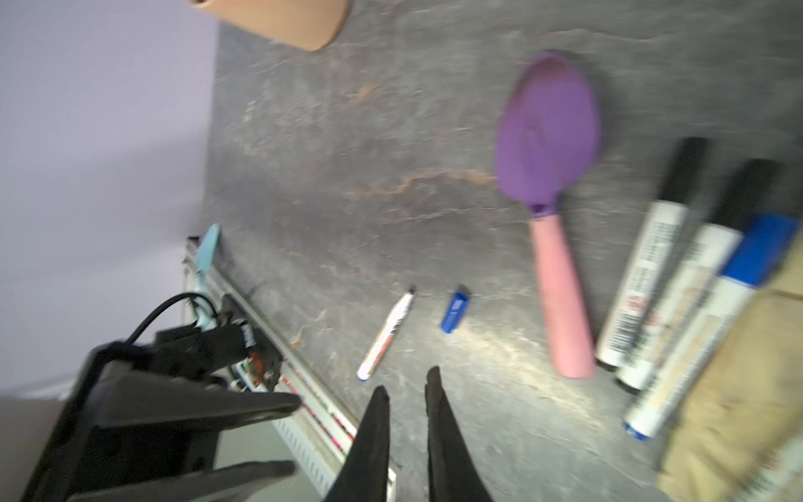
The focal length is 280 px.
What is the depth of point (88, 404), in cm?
13.0
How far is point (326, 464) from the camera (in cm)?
37.8
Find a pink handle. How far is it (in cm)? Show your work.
Position in the image: (561, 297)
Opposite edges: (547, 216), (576, 377)
Apparent span = √((576 − 547)² + (377 − 216)²) = 164 px
Physical span ≈ 9.9 cm
Depth = focal length × physical span ÷ apparent span = 280 × 9.9 ÷ 164 = 16.9 cm
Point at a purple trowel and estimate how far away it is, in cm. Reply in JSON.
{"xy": [548, 140], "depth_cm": 18.0}
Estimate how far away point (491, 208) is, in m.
0.231
